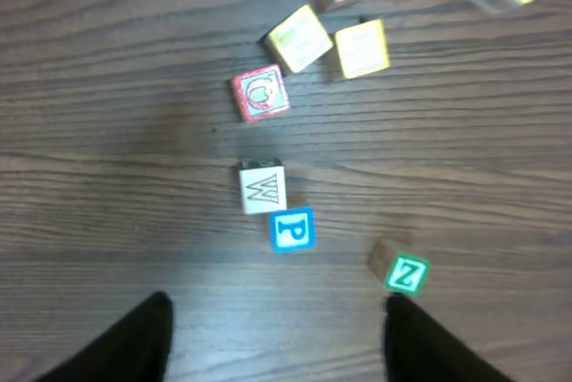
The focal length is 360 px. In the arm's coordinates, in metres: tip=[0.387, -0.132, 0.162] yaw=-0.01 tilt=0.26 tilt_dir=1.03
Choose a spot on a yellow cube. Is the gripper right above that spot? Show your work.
Yellow cube: at (361, 39)
Going straight down, the gripper lands at: (243, 188)
Error right in the picture ≈ 0.073 m
Error up in the picture ≈ 0.093 m
Picture right, in the arm's axes = (cos(yaw), sin(yaw)) = (cos(-0.01), sin(-0.01)) = (1.000, -0.010)
Picture up, in the arm's axes = (-sin(yaw), cos(yaw)) = (0.010, 1.000)
Move = error right × picture right + error up × picture up = 0.073 × (1.000, -0.010) + 0.093 × (0.010, 1.000) = (0.074, 0.092) m
New position = tip + move = (0.387, -0.132) + (0.074, 0.092) = (0.461, -0.040) m
Distance to move = √(0.074² + 0.092²) = 0.118 m
Lined up (within 0.02 m)? 0.118 ≥ 0.02, so no
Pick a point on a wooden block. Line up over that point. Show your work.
Wooden block: at (297, 42)
Going straight down, the gripper lands at: (243, 188)
Error right in the picture ≈ 0.033 m
Error up in the picture ≈ 0.090 m
Picture right, in the arm's axes = (cos(yaw), sin(yaw)) = (cos(-0.01), sin(-0.01)) = (1.000, -0.010)
Picture up, in the arm's axes = (-sin(yaw), cos(yaw)) = (0.010, 1.000)
Move = error right × picture right + error up × picture up = 0.033 × (1.000, -0.010) + 0.090 × (0.010, 1.000) = (0.034, 0.090) m
New position = tip + move = (0.387, -0.132) + (0.034, 0.090) = (0.421, -0.042) m
Distance to move = √(0.034² + 0.090²) = 0.096 m
Already lined up (within 0.02 m)? 0.096 ≥ 0.02, so no
